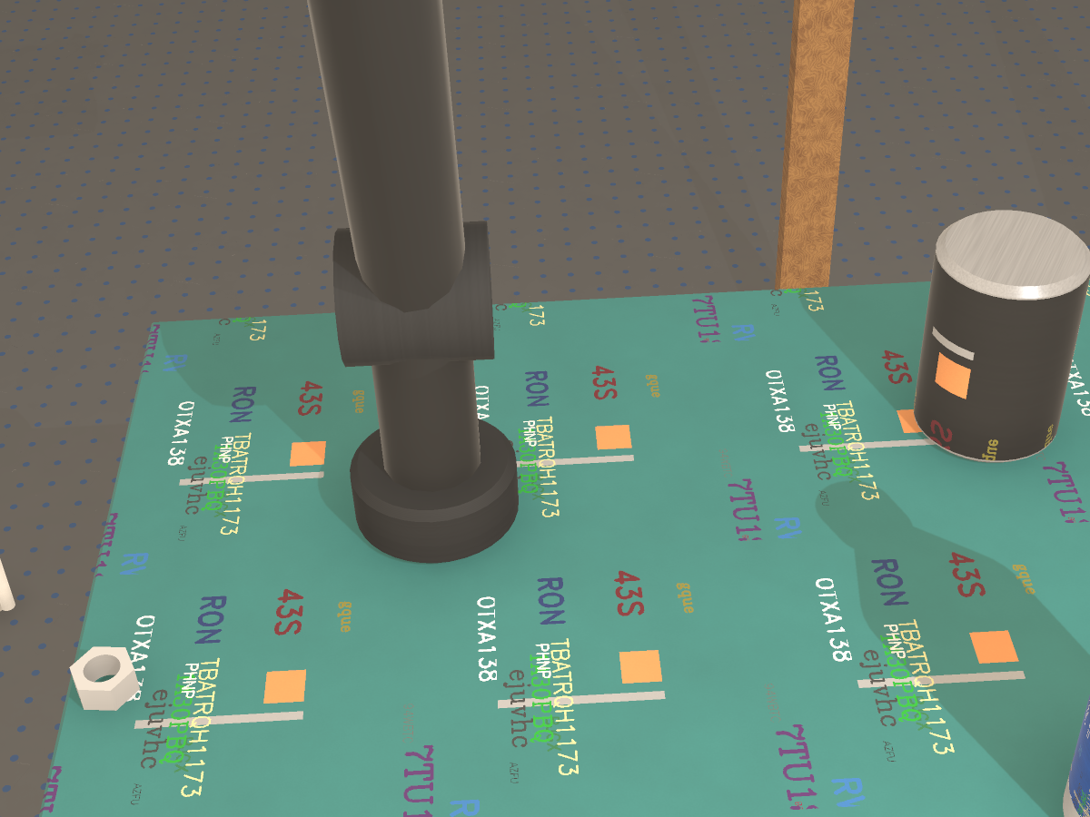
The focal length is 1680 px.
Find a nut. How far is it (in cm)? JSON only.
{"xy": [99, 668], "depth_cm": 76.0}
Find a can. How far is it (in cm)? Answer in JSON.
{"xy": [1000, 334], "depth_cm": 80.1}
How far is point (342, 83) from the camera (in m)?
0.609
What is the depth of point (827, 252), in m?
2.049
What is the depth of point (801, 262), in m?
2.057
